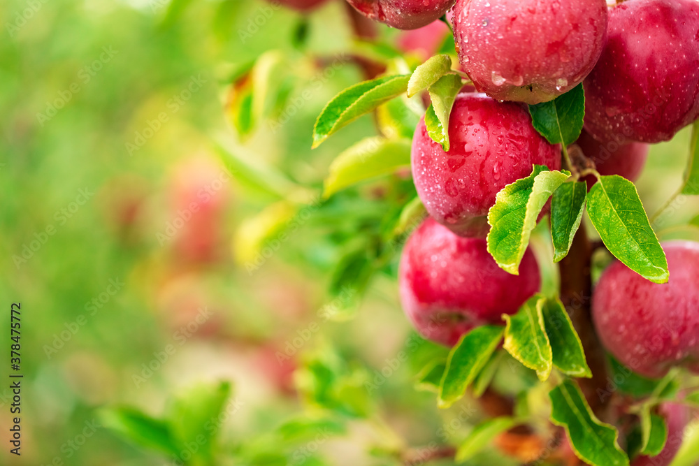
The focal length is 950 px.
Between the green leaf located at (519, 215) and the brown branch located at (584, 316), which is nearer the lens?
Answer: The green leaf
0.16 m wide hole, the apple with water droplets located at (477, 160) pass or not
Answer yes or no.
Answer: Yes
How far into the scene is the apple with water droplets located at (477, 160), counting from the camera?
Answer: Approx. 0.485 m
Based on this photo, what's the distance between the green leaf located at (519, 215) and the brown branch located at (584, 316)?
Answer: Approx. 0.150 m
